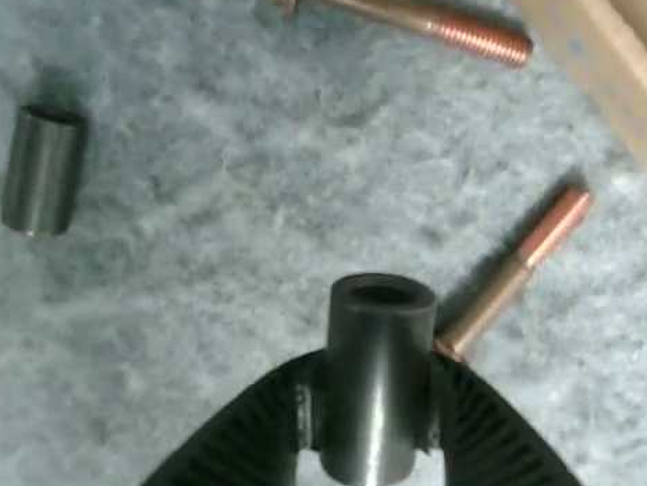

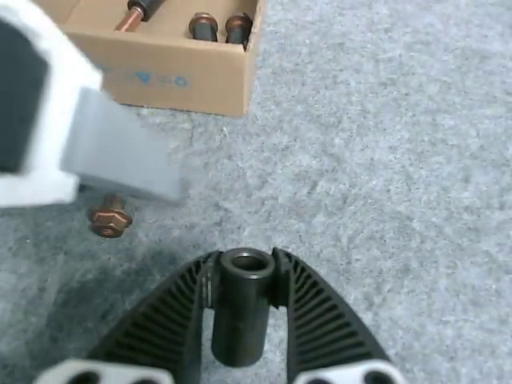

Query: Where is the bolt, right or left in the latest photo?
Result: left
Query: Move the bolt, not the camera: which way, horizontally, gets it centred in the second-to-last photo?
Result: left
